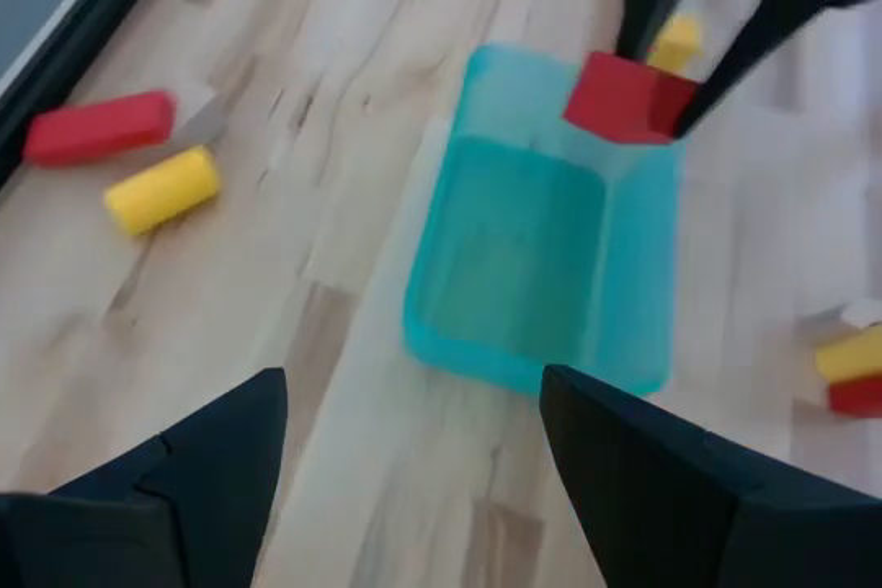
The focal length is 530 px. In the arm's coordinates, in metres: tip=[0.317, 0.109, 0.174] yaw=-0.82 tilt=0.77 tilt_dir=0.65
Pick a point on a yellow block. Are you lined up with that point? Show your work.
Yellow block: at (846, 358)
Where the gripper would land if lowered straight down: (352, 476)
Offset right in the image ≈ 0.286 m
Offset up in the image ≈ 0.065 m
Image right, in the arm's axes = (cos(yaw), sin(yaw)) = (cos(-0.82), sin(-0.82)) = (0.682, -0.731)
Image up, in the arm's axes = (-sin(yaw), cos(yaw)) = (0.731, 0.682)
Move = offset right × image right + offset up × image up = 0.286 × (0.682, -0.731) + 0.065 × (0.731, 0.682) = (0.243, -0.165) m
Target = tip + move = (0.317, 0.109) + (0.243, -0.165) = (0.560, -0.056) m
Distance to move = √(0.243² + (-0.165)²) = 0.294 m
Lined up (within 0.02 m)? 0.294 ≥ 0.02, so no
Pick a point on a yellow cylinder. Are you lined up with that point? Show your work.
Yellow cylinder: at (180, 182)
Where the gripper would land if lowered straight down: (352, 476)
Offset right in the image ≈ -0.102 m
Offset up in the image ≈ 0.156 m
Image right, in the arm's axes = (cos(yaw), sin(yaw)) = (cos(-0.82), sin(-0.82)) = (0.682, -0.731)
Image up, in the arm's axes = (-sin(yaw), cos(yaw)) = (0.731, 0.682)
Move = offset right × image right + offset up × image up = -0.102 × (0.682, -0.731) + 0.156 × (0.731, 0.682) = (0.044, 0.181) m
Target = tip + move = (0.317, 0.109) + (0.044, 0.181) = (0.361, 0.290) m
Distance to move = √(0.044² + 0.181²) = 0.186 m
Lined up (within 0.02 m)? 0.186 ≥ 0.02, so no
